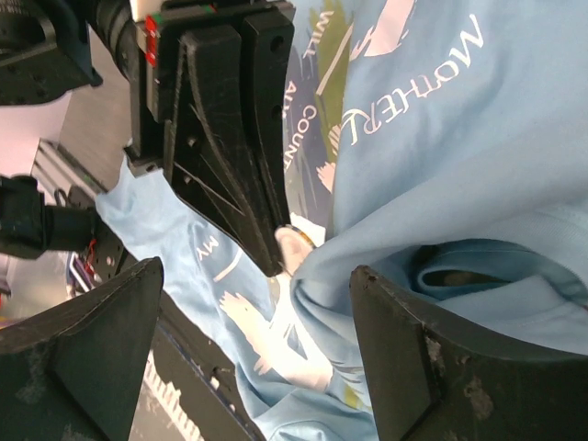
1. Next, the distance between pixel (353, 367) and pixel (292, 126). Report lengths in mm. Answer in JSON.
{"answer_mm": 200}
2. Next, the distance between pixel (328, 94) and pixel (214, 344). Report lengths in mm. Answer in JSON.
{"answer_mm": 243}
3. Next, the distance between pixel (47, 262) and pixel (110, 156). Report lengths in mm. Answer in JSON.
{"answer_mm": 243}
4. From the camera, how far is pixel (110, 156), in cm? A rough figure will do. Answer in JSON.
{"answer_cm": 53}
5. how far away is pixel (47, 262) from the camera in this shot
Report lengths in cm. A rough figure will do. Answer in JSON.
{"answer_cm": 63}
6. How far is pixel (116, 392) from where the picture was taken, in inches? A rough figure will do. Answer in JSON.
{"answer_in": 4}
